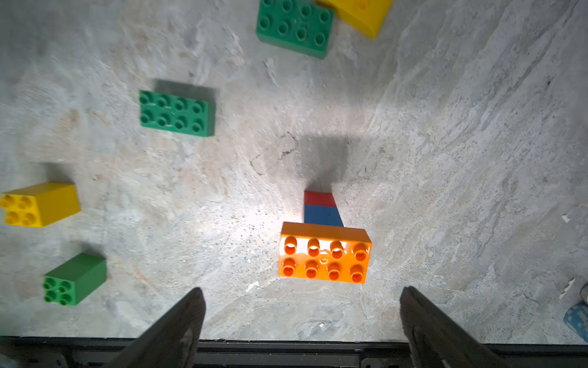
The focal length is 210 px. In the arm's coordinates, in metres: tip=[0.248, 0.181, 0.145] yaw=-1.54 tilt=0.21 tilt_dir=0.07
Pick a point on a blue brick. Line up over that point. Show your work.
Blue brick: at (319, 215)
Going straight down, the gripper lands at: (301, 242)
Gap right in the picture ~ 0.015 m
Gap up in the picture ~ 0.003 m
Picture right, in the arm's axes = (cos(yaw), sin(yaw)) = (cos(-1.54), sin(-1.54)) = (0.031, -1.000)
Picture up, in the arm's axes = (-sin(yaw), cos(yaw)) = (1.000, 0.031)
Move = gap right * picture right + gap up * picture up = 0.015 * (0.031, -1.000) + 0.003 * (1.000, 0.031) = (0.003, -0.015) m
Goal = tip + move = (0.248, 0.181) + (0.003, -0.015) = (0.251, 0.166) m
Length of the move = sqrt(0.003**2 + (-0.015)**2) = 0.015 m
Already lined up (within 0.02 m)? 0.015 < 0.02, so yes
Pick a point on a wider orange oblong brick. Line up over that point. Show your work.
Wider orange oblong brick: at (319, 242)
Going straight down, the gripper lands at: (301, 242)
Gap right in the picture ~ 0.012 m
Gap up in the picture ~ 0.001 m
Picture right, in the arm's axes = (cos(yaw), sin(yaw)) = (cos(-1.54), sin(-1.54)) = (0.031, -1.000)
Picture up, in the arm's axes = (-sin(yaw), cos(yaw)) = (1.000, 0.031)
Move = gap right * picture right + gap up * picture up = 0.012 * (0.031, -1.000) + 0.001 * (1.000, 0.031) = (0.001, -0.012) m
Goal = tip + move = (0.248, 0.181) + (0.001, -0.012) = (0.249, 0.169) m
Length of the move = sqrt(0.001**2 + (-0.012)**2) = 0.012 m
Already lined up (within 0.02 m)? 0.012 < 0.02, so yes
